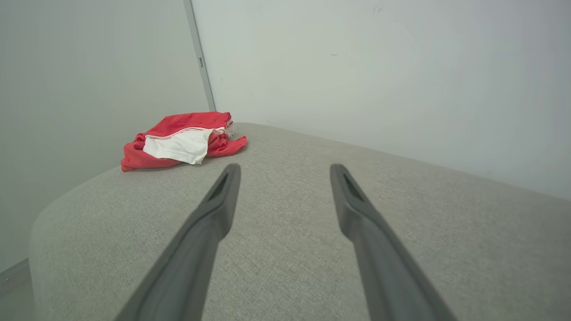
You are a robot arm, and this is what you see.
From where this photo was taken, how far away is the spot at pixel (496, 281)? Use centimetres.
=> About 19.5 centimetres.
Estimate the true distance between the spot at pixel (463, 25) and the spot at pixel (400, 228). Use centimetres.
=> About 40.7 centimetres.
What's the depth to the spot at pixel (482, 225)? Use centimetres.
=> About 25.2 centimetres.
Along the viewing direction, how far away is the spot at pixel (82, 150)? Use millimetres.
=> About 700 millimetres.
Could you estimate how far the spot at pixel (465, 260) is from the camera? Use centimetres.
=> About 21.6 centimetres.
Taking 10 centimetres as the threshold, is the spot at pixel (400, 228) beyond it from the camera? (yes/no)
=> Yes.
